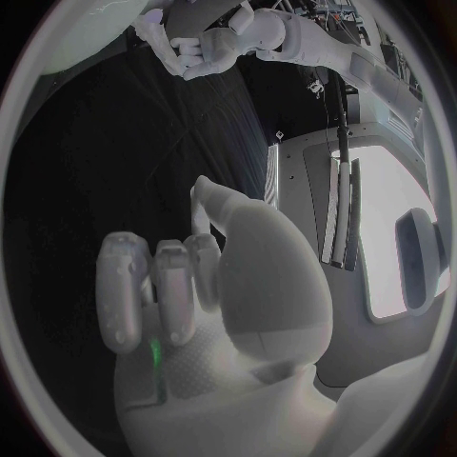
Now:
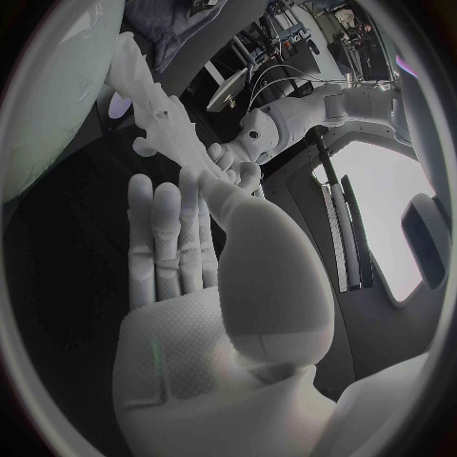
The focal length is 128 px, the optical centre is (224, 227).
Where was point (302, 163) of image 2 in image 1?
[323, 140]
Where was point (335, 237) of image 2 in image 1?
[331, 210]
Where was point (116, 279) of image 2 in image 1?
[120, 186]
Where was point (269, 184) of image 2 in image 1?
[286, 146]
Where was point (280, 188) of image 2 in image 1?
[296, 154]
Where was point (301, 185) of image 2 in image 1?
[317, 160]
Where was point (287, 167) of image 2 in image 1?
[308, 137]
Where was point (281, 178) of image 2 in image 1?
[299, 145]
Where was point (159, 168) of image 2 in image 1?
[176, 93]
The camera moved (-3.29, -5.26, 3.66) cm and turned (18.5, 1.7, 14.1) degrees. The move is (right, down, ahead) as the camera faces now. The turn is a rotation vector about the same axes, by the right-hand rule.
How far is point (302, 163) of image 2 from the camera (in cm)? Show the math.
Match in image 1: (323, 140)
Lens distortion: too large to triangulate
Estimated depth ≈ 208.3 cm
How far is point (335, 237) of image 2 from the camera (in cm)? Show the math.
Match in image 1: (331, 210)
Lens distortion: too large to triangulate
Estimated depth ≈ 37.9 cm
